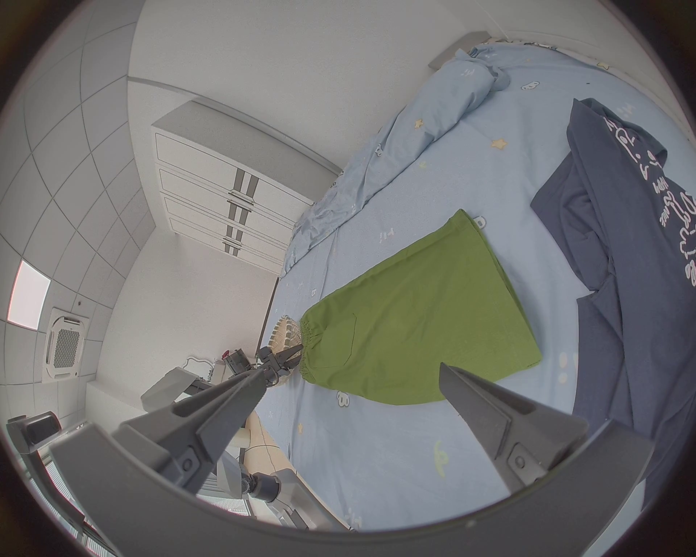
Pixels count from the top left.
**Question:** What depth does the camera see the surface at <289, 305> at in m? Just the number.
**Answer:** 1.0

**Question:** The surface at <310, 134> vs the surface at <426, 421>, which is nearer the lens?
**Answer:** surface at <426, 421>

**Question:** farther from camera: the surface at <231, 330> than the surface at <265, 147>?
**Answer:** yep

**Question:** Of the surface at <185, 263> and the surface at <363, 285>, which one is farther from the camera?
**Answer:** surface at <185, 263>

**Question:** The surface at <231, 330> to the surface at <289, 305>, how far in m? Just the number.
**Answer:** 2.8

